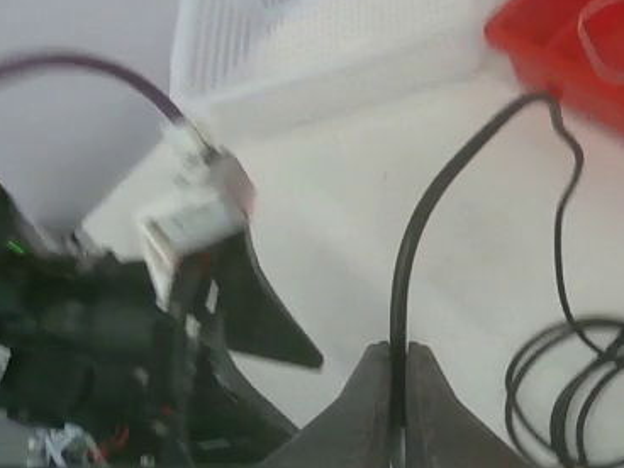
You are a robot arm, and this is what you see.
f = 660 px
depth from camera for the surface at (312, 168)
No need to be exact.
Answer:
About 74 cm
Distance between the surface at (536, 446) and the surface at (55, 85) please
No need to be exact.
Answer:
About 67 cm
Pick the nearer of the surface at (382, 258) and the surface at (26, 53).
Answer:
The surface at (382, 258)
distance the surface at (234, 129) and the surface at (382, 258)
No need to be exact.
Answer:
About 25 cm
